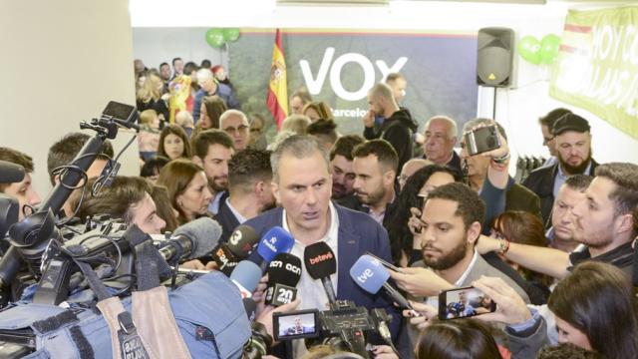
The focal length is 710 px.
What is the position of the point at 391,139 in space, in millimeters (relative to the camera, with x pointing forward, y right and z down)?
(6289, 643, -359)

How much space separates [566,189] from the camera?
10.1 feet

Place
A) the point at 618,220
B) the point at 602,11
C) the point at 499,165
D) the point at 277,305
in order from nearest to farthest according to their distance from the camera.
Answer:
the point at 277,305, the point at 618,220, the point at 499,165, the point at 602,11

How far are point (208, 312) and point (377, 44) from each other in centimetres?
992

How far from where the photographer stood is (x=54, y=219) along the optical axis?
1288mm

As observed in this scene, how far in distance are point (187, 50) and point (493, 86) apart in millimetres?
4573

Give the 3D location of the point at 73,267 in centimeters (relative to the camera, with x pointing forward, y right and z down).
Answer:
(118, -41, 15)

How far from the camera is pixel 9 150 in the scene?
278 cm

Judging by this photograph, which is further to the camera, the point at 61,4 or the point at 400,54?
the point at 400,54

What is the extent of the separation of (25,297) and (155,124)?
22.2 feet

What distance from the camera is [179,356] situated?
3.81ft

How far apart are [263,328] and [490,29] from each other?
29.4 ft

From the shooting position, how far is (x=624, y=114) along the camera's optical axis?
6824 mm

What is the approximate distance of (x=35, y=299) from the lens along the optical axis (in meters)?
1.16

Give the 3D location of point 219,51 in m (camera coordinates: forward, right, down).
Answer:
(10.77, -1.51, -1.95)

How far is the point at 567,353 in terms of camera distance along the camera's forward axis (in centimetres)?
163

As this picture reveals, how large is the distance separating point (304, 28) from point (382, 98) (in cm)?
447

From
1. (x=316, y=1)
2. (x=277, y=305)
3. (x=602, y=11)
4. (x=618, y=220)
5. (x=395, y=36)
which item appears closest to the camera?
(x=277, y=305)

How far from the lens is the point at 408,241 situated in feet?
10.8

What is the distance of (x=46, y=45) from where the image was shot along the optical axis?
346 centimetres

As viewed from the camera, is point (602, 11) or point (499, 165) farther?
point (602, 11)

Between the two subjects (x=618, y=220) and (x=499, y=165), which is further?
(x=499, y=165)

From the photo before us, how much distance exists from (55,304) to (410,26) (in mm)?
10275
